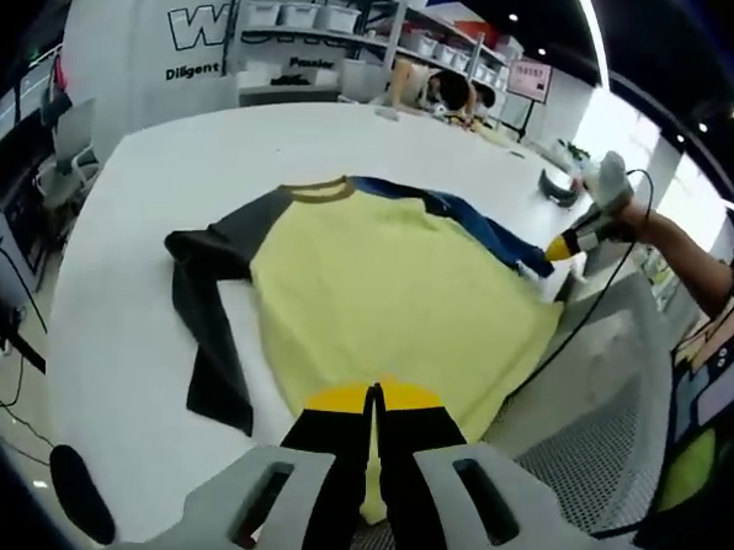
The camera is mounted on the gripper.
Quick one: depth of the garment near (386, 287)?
29.5 centimeters.

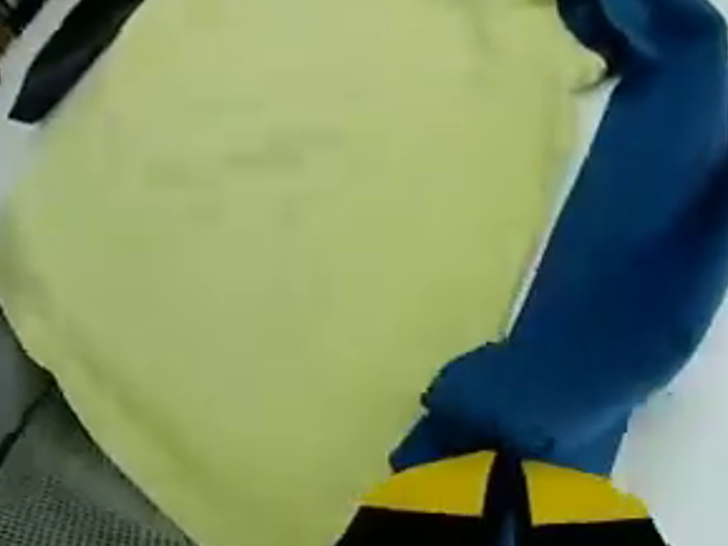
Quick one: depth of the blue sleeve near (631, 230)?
16.7 centimeters.

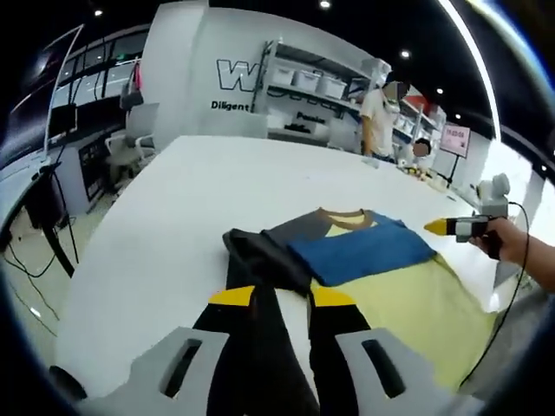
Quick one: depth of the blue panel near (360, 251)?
26.4 centimeters.

